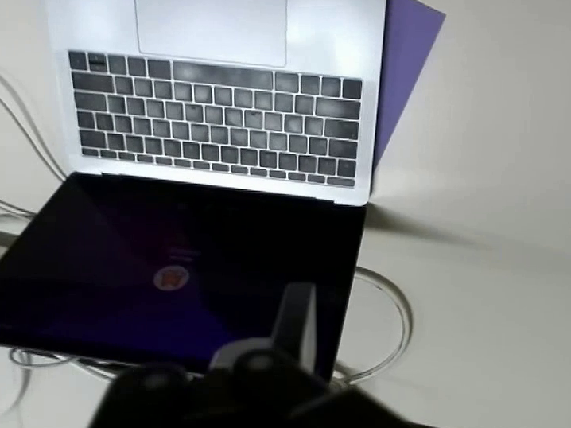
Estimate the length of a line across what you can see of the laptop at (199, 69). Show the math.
Real size ≈ 30.7 cm
Endpoints: (54, 57), (378, 85)
Apparent size = √((378 − 54)² + (85 − 57)²) = 325 px
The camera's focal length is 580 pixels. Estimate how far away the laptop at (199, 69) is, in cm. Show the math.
Depth = focal length × real size ÷ apparent size = 580 × 30.7 ÷ 325 = 54.8 cm
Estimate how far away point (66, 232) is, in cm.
53.0
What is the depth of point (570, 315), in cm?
61.5
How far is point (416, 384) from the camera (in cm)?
67.8
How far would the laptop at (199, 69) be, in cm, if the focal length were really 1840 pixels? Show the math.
Depth = focal length × real size ÷ apparent size = 1840 × 30.7 ÷ 325 = 173.8 cm
